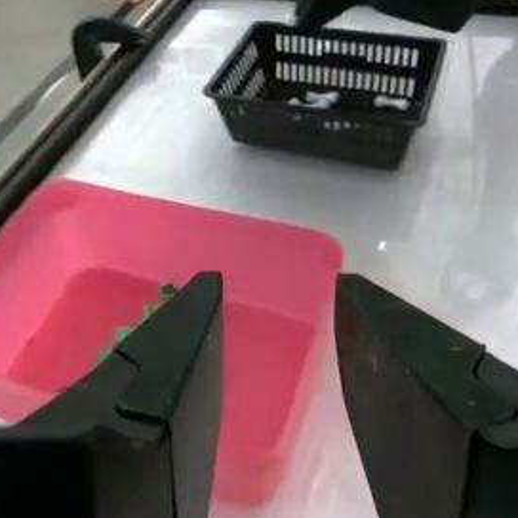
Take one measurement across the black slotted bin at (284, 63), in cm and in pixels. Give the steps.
Physical span ≈ 16.3 cm
Edges: (215, 75), (428, 106)
Span in the image = sqrt((428 - 215)^2 + (106 - 75)^2) = 215 px
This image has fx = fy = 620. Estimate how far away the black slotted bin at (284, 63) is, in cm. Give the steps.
Depth = focal length * physical span / span in the image = 620 * 16.3 / 215 = 47.0 cm
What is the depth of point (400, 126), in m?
0.399
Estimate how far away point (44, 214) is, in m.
0.367
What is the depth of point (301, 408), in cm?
28.4
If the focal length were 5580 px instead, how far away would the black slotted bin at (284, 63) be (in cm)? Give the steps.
Depth = focal length * physical span / span in the image = 5580 * 16.3 / 215 = 423.0 cm
